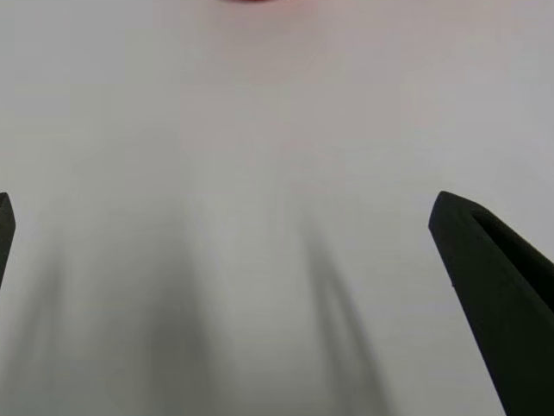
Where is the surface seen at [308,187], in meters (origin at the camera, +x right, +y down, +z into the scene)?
(0.012, -0.009, 0.248)

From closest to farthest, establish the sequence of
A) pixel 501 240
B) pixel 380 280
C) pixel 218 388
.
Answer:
pixel 501 240
pixel 218 388
pixel 380 280

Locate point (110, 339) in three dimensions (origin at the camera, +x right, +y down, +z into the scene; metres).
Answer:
(-0.062, 0.049, 0.199)

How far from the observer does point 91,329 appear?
202 mm

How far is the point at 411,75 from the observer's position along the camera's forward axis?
0.971 ft

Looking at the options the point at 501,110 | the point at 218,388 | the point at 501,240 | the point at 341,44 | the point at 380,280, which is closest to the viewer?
the point at 501,240

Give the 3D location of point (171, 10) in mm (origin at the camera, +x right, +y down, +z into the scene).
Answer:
(-66, -123, 346)

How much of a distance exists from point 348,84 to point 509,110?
0.074 meters

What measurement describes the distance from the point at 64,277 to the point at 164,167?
71 millimetres

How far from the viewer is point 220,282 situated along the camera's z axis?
216mm

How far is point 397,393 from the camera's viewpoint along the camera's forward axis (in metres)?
0.187

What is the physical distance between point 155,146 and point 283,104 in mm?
67

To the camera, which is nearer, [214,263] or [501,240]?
[501,240]

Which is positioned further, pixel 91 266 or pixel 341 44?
pixel 341 44

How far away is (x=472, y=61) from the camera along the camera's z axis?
0.989ft

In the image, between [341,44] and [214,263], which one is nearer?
[214,263]

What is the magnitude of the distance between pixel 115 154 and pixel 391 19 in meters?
0.173

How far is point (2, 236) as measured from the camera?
109mm

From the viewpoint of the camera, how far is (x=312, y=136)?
0.881 ft

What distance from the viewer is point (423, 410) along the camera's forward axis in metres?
0.184

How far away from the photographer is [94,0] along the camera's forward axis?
359 millimetres

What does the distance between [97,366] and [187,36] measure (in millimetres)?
208

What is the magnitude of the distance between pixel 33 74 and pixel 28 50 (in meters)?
0.027
